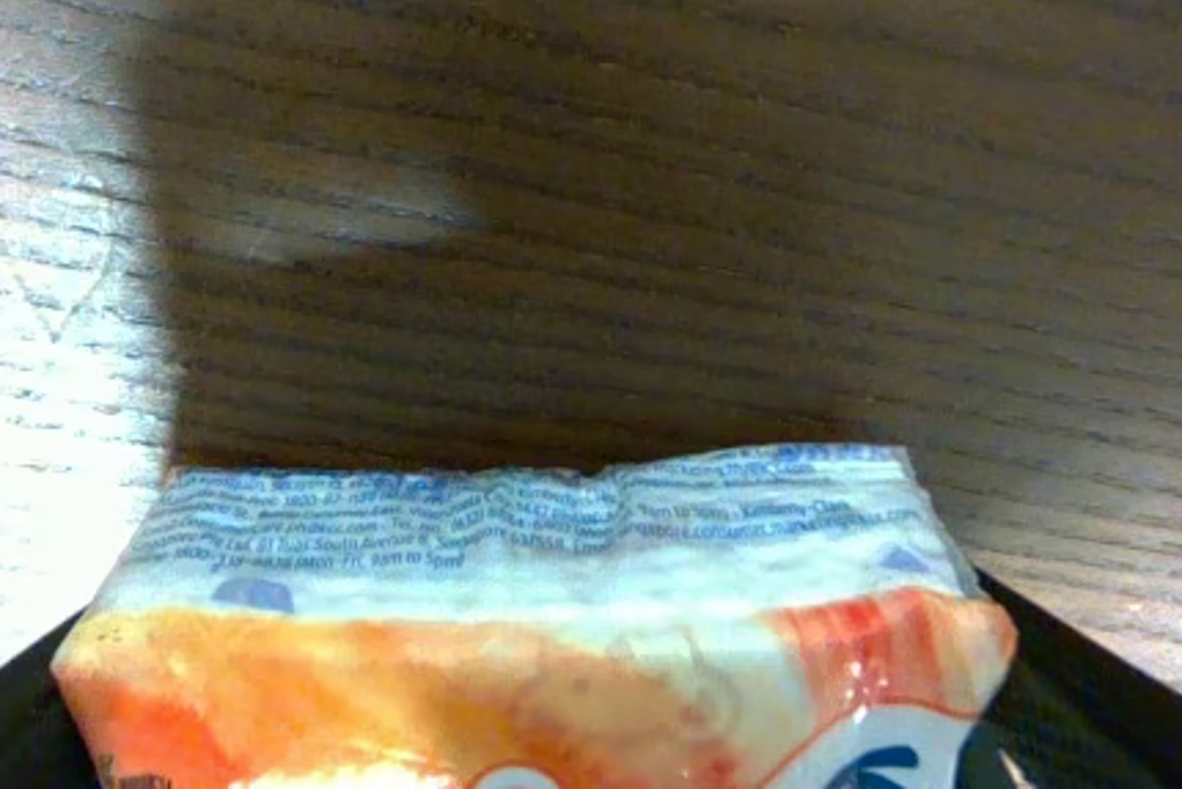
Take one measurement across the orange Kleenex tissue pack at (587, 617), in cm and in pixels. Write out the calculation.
Physical size ≈ 7.0 cm
Endpoints: (83, 617), (1007, 617)
Size in the image = 1007 - 83 = 924 px
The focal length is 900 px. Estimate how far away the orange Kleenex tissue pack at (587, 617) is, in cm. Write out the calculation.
Depth = focal length · physical size / size in the image = 900 · 7.0 / 924 = 6.8 cm
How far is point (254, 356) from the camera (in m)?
0.085
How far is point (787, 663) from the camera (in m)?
0.064
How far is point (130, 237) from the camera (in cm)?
8.0
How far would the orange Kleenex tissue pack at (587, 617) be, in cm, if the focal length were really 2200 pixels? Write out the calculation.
Depth = focal length · physical size / size in the image = 2200 · 7.0 / 924 = 16.7 cm
